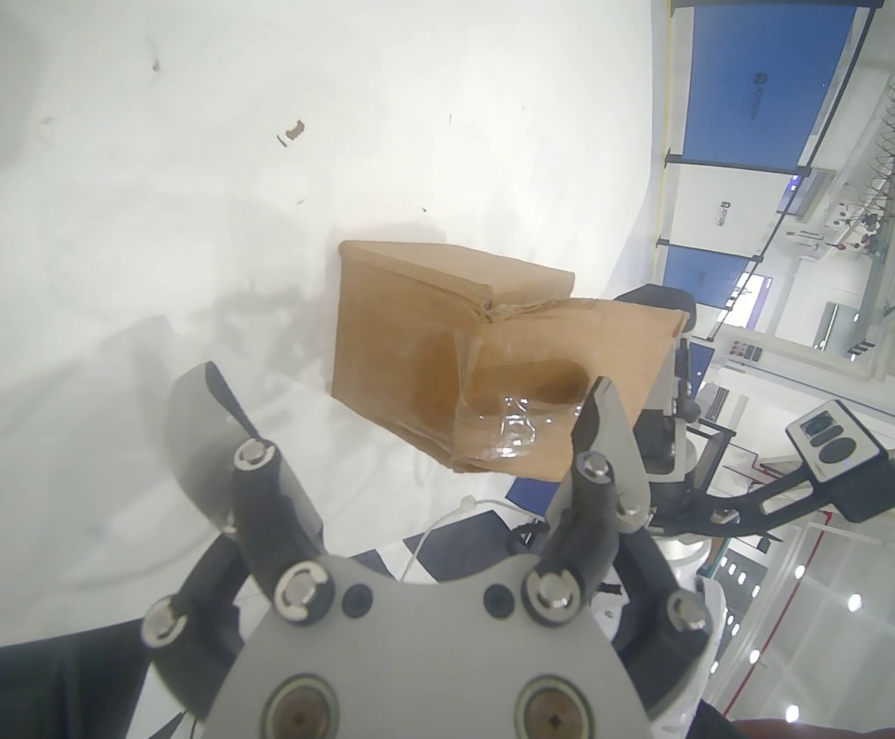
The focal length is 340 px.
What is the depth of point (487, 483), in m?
0.45
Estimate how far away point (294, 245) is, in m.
0.13
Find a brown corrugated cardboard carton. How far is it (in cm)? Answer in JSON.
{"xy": [473, 355], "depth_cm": 11.4}
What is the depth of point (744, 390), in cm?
457.3
